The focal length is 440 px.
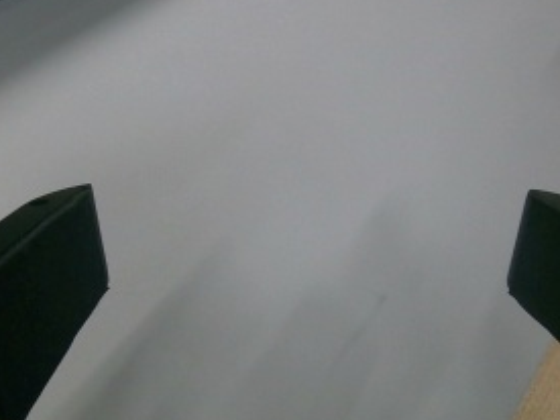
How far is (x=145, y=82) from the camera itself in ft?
0.55

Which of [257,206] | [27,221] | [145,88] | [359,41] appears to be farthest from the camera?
[359,41]

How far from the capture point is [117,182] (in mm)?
144

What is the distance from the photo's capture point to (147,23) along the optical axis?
184 millimetres

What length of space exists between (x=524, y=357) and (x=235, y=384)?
0.08m

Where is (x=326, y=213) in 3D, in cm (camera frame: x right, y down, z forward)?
(1.5, 0.1, 14.4)

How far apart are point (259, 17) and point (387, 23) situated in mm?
57

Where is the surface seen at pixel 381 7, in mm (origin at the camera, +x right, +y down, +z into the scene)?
(46, -92, 201)

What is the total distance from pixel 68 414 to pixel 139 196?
65 millimetres

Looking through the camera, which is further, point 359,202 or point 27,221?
point 359,202

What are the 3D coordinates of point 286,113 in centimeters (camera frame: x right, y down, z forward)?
(0.2, -3.6, 16.4)

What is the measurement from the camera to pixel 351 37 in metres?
0.19

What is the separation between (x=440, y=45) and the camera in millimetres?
191

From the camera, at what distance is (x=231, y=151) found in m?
0.15

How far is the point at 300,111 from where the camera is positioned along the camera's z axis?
16.5 centimetres

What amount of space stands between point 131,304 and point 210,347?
0.084 feet

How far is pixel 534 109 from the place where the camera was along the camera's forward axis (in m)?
0.18

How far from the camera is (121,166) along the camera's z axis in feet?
0.48

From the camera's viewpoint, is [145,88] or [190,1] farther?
[190,1]

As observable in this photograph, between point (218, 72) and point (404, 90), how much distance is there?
73 mm

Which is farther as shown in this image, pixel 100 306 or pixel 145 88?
pixel 145 88

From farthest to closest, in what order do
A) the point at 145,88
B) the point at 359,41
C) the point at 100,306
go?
1. the point at 359,41
2. the point at 145,88
3. the point at 100,306

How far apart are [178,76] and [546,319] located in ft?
0.47
